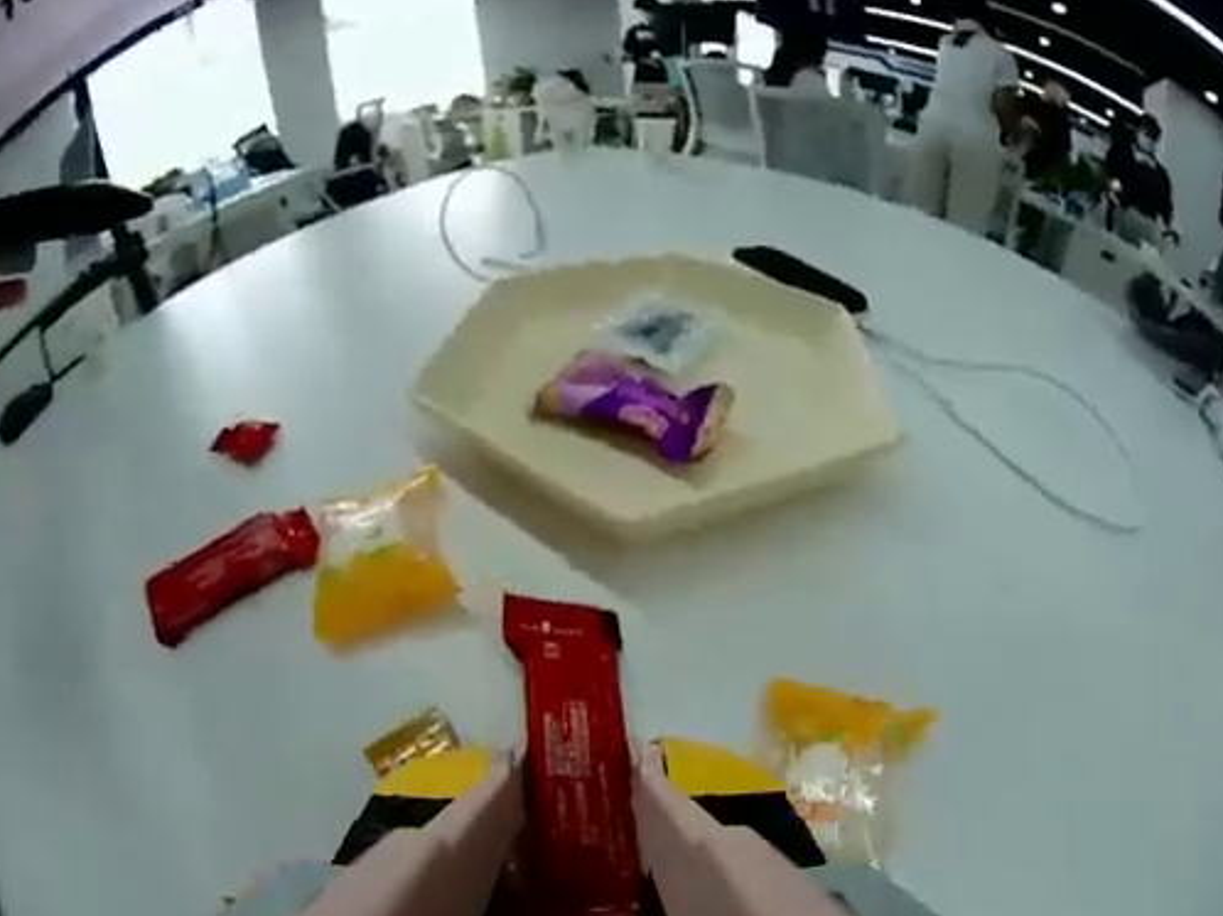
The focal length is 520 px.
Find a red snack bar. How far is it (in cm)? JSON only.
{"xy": [271, 546], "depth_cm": 17.8}
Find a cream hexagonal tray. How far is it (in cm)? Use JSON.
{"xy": [811, 413], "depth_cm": 21.9}
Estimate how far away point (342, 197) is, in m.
1.86
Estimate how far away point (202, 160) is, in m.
2.75
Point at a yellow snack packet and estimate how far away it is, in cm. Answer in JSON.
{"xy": [386, 578], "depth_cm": 16.0}
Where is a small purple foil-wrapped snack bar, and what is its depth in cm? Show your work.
Location: (605, 389)
Edges: (549, 384), (720, 429)
Size in pixels = sqrt((720 - 549)^2 + (429 - 384)^2) = 177 px
True size: about 7.5 cm
Depth = focal length * true size / size in pixels = 520 * 7.5 / 177 = 22.0 cm
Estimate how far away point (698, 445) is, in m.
0.19
